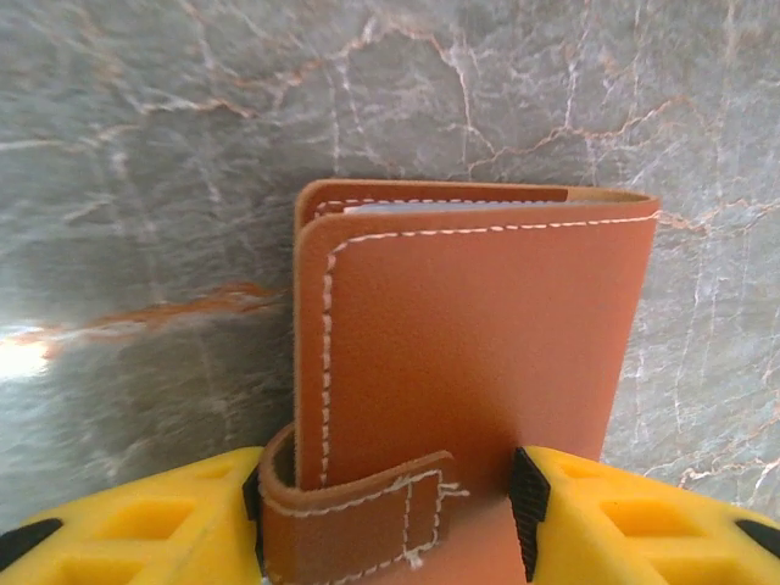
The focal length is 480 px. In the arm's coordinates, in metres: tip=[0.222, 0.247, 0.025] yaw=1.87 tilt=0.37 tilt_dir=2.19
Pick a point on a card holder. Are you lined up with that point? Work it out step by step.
Card holder: pixel (461, 332)
Going straight down, the gripper lands at: (396, 467)
Offset right in the picture: about 0.008 m
Offset up in the picture: about 0.032 m
Picture right, in the arm's axes = (cos(yaw), sin(yaw)) = (cos(1.87), sin(1.87)) = (-0.295, 0.956)
Picture up, in the arm's axes = (-sin(yaw), cos(yaw)) = (-0.956, -0.295)
Move = offset right * picture right + offset up * picture up = 0.008 * (-0.295, 0.956) + 0.032 * (-0.956, -0.295) = (-0.033, -0.002) m
Target = tip + move = (0.222, 0.247) + (-0.033, -0.002) = (0.189, 0.245) m
Length of the move = sqrt((-0.033)^2 + (-0.002)^2) = 0.033 m
Lined up (within 0.02 m)? 0.033 >= 0.02, so no
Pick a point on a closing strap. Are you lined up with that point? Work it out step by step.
Closing strap: pixel (336, 535)
Going straight down, the gripper lands at: (396, 467)
Offset right in the picture: about -0.016 m
Offset up in the picture: about 0.004 m
Picture right, in the arm's axes = (cos(yaw), sin(yaw)) = (cos(1.87), sin(1.87)) = (-0.295, 0.956)
Picture up, in the arm's axes = (-sin(yaw), cos(yaw)) = (-0.956, -0.295)
Move = offset right * picture right + offset up * picture up = -0.016 * (-0.295, 0.956) + 0.004 * (-0.956, -0.295) = (0.001, -0.016) m
Target = tip + move = (0.222, 0.247) + (0.001, -0.016) = (0.223, 0.231) m
Length of the move = sqrt(0.001^2 + (-0.016)^2) = 0.016 m
Lined up (within 0.02 m)? 0.016 < 0.02, so yes
